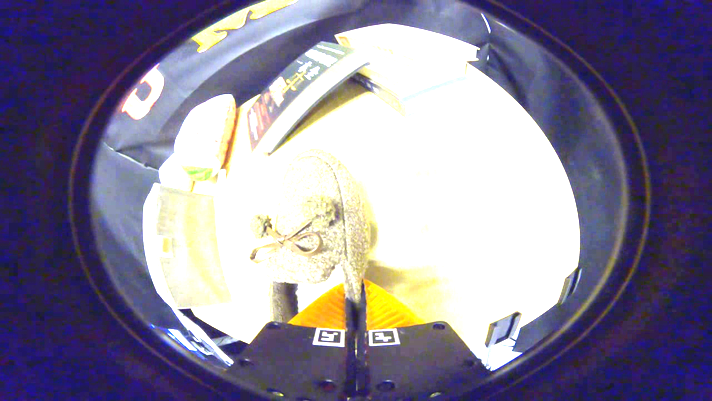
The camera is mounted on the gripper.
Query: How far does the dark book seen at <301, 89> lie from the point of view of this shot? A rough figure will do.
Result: 0.21 metres
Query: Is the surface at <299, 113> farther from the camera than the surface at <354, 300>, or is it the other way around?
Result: the surface at <299, 113>
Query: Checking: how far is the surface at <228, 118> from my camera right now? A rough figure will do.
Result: 0.32 metres
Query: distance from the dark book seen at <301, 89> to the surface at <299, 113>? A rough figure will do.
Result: 0.05 metres
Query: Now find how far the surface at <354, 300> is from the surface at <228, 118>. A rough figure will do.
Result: 0.53 metres
